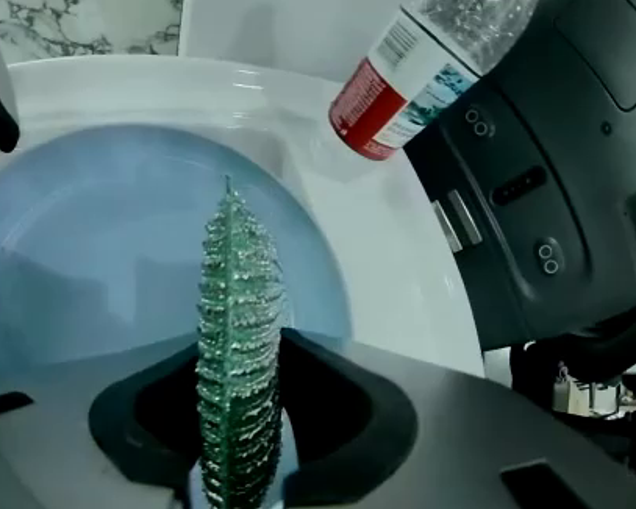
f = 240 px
1. Let me know the depth of the surface at 197,22.
(A) 6.7 cm
(B) 3.3 cm
(C) 27.5 cm
(D) 13.6 cm
(D)
2. please estimate depth for the surface at 172,66
(A) 13.2 cm
(B) 8.6 cm
(C) 30.8 cm
(D) 20.1 cm
(A)
3. From where the camera stands, is the surface at 414,224 or the surface at 102,136 closer?
(A) the surface at 102,136
(B) the surface at 414,224
(A)
4. For my depth test, please say which of the surface at 439,97 and the surface at 469,278 is the farther object.
(A) the surface at 469,278
(B) the surface at 439,97
(A)
5. What's the distance to the surface at 121,130 from the camera position?
(A) 92.8 cm
(B) 21.4 cm
(C) 10.3 cm
(D) 44.6 cm
(C)
6. Between the surface at 102,136 and the surface at 439,97, how far is it?
(A) 70.4 cm
(B) 21.5 cm
(C) 47.4 cm
(D) 31.9 cm
(B)
